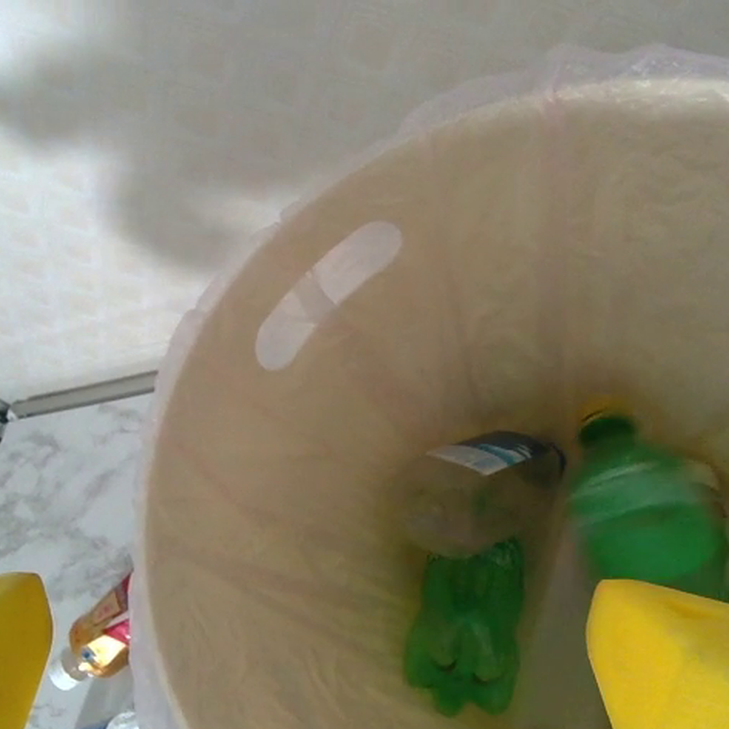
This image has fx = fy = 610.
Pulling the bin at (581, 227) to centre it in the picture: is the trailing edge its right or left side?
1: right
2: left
1: right

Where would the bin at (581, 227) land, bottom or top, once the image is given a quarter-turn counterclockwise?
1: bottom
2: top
2: top

